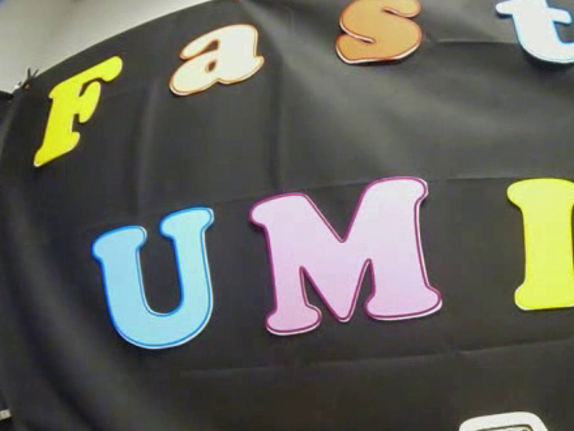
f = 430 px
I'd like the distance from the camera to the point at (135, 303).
98.1 centimetres
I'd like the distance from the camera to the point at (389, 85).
98.9 centimetres
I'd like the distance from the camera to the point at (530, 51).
95.2 centimetres
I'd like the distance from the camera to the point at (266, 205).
96.1 centimetres
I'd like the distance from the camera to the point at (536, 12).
100.4 centimetres
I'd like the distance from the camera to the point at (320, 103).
100.1 centimetres
